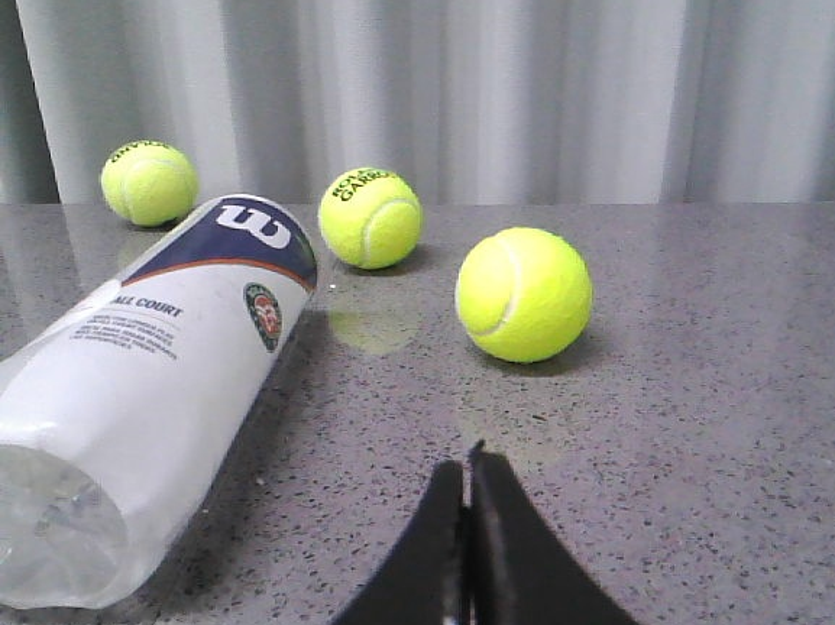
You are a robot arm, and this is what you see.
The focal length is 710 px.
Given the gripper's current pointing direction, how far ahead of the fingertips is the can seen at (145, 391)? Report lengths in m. 0.092
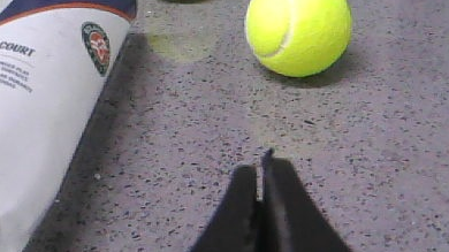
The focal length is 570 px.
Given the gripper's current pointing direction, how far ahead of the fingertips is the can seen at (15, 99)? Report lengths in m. 0.109
